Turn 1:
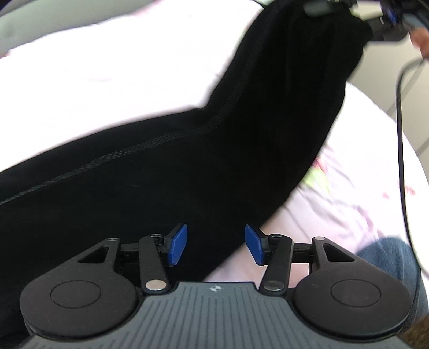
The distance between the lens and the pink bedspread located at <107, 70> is 39 cm.
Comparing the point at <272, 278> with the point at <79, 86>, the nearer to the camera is the point at <272, 278>.
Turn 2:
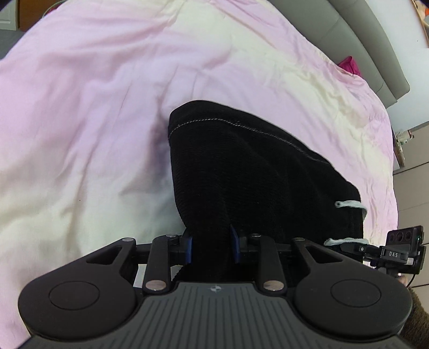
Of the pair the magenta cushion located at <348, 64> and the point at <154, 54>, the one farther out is the magenta cushion located at <348, 64>.
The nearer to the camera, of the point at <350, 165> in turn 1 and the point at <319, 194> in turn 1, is the point at <319, 194> in turn 1.
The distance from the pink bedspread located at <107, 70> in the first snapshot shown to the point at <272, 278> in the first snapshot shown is 53 cm.
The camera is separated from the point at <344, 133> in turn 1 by 46 cm.
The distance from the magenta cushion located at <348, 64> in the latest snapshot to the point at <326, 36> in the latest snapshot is 22 cm.
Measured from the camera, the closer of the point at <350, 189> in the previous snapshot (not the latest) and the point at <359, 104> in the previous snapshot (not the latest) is the point at <350, 189> in the previous snapshot (not the latest).
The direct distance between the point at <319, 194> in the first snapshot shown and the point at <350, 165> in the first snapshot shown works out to 16 cm.
